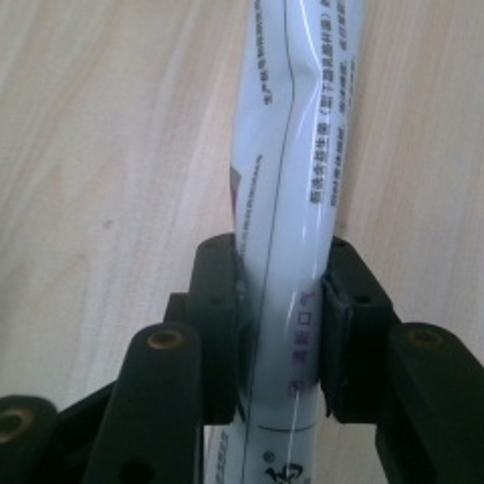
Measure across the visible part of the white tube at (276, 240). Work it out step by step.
Real size ~ 1.9 cm
Opposite edges: (236, 236), (328, 246)
Size in the image = sqrt((328 - 236)**2 + (246 - 236)**2) = 93 px
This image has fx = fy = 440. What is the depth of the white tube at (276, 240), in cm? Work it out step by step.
Depth = focal length * real size / size in the image = 440 * 1.9 / 93 = 9.0 cm
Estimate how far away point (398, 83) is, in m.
0.178
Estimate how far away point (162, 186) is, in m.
0.168
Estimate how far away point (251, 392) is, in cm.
8.8
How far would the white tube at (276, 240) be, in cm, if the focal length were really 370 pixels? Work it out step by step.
Depth = focal length * real size / size in the image = 370 * 1.9 / 93 = 7.6 cm
